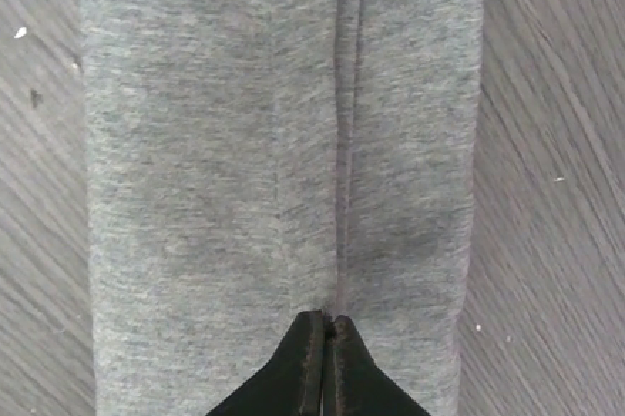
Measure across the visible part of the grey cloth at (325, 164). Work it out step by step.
True span ≈ 10.0 cm
Opposite edges: (88, 164), (469, 164)
Span in pixels = 469 - 88 = 381 px
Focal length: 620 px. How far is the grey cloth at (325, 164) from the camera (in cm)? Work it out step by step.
Distance from the camera = focal length * true span / span in pixels = 620 * 10.0 / 381 = 16.3 cm
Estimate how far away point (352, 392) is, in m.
0.093
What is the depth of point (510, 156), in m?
0.172
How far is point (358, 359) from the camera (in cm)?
10.9
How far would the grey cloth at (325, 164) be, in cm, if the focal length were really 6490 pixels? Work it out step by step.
Distance from the camera = focal length * true span / span in pixels = 6490 * 10.0 / 381 = 170.3 cm
